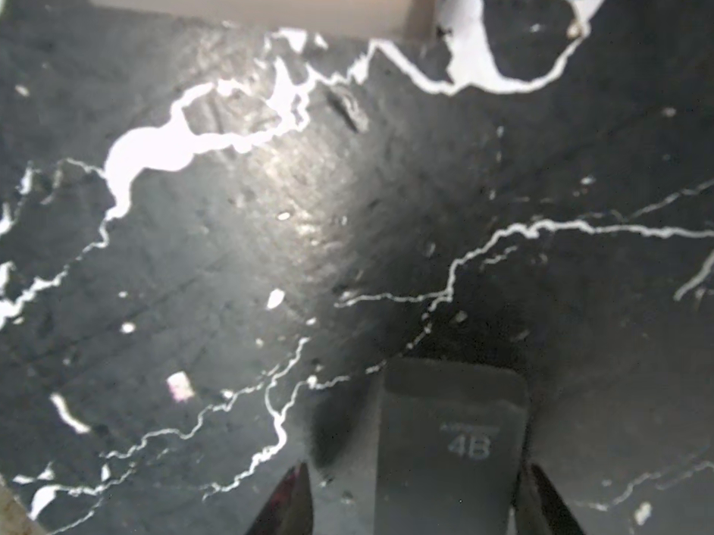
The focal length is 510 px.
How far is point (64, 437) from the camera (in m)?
0.106
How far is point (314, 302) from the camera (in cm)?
9.1
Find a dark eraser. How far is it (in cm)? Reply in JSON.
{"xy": [455, 409], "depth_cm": 8.5}
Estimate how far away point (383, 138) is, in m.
0.080
